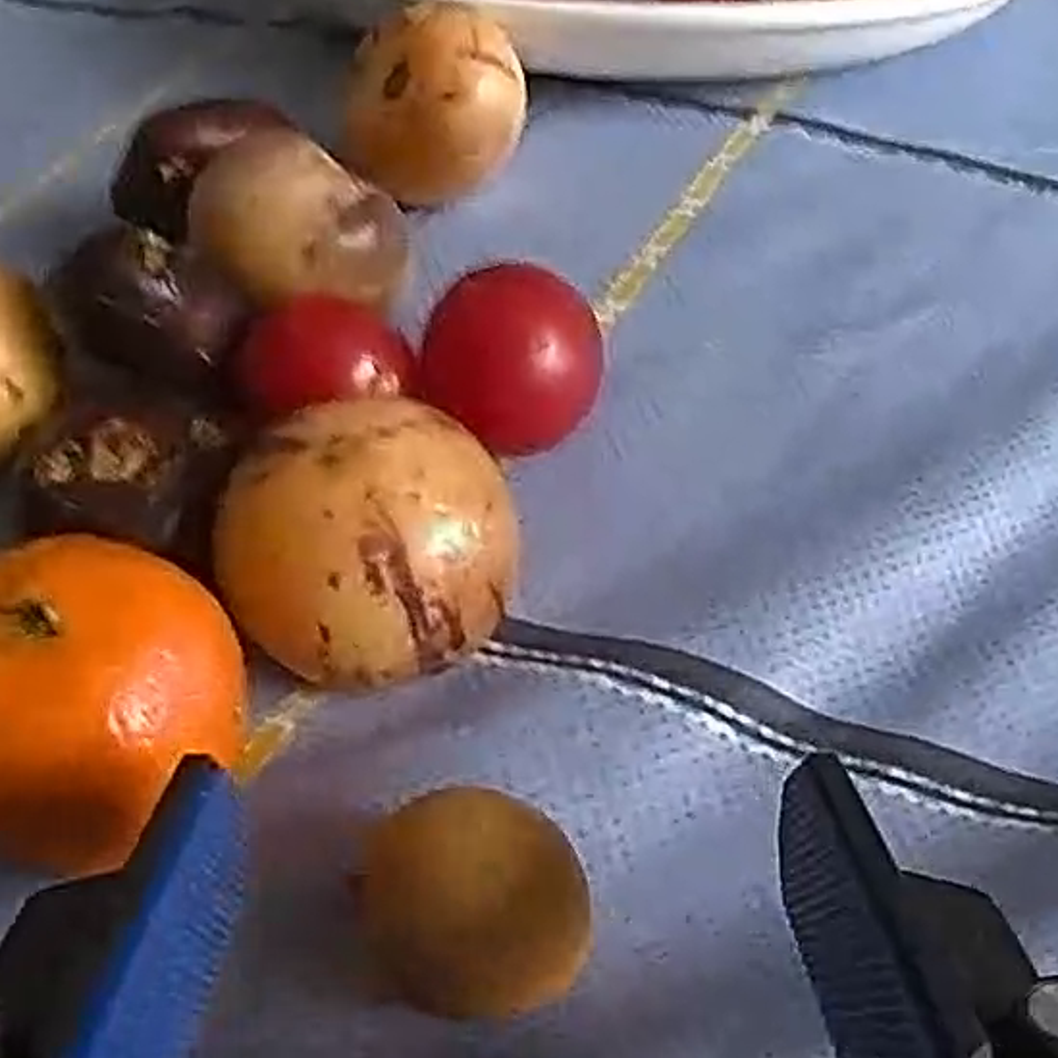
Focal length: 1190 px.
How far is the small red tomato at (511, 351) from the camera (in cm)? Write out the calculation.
True size ≈ 3.0 cm
Edges: (444, 298), (587, 412)
Apparent size = √((587 − 444)² + (412 − 298)²) = 183 px
Distance from the camera = focal length × true size / apparent size = 1190 × 3.0 / 183 = 19.5 cm
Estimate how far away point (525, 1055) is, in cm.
13.2
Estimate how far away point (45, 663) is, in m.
0.133
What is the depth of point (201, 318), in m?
0.195
